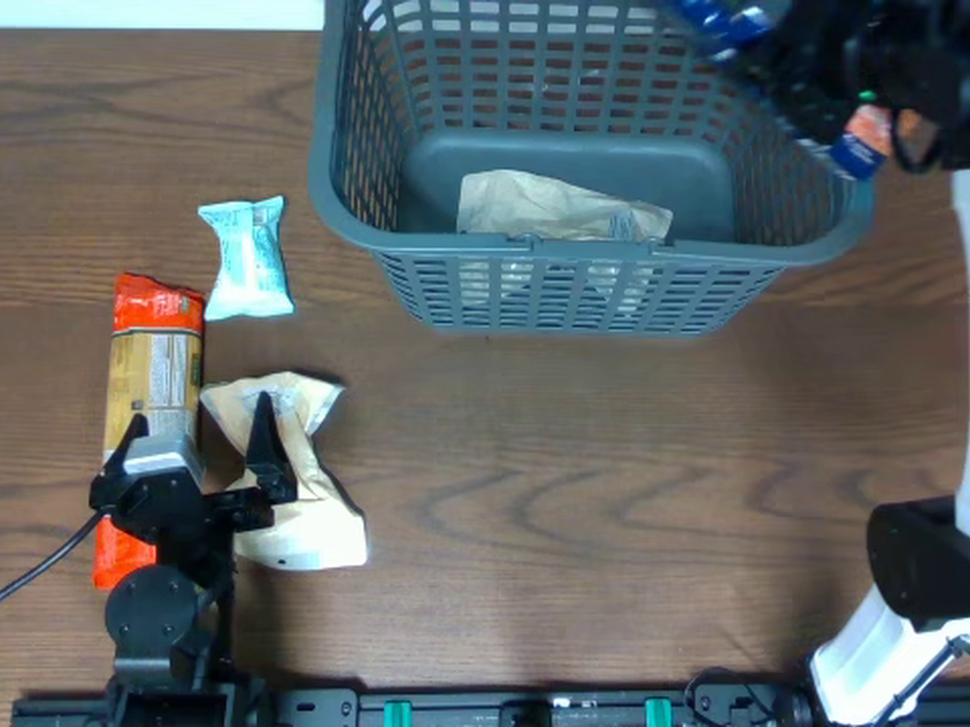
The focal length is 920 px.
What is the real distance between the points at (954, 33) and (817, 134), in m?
0.150
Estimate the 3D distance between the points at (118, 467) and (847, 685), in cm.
55.5
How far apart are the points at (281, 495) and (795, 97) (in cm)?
47.4
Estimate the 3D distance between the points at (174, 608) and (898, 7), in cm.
54.9
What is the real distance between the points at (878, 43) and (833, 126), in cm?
7.9
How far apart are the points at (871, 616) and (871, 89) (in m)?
0.331
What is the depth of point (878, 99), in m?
0.511
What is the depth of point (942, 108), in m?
0.413
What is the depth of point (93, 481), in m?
0.688
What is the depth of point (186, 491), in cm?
69.0
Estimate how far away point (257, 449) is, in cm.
69.5
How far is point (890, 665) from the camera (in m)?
0.586
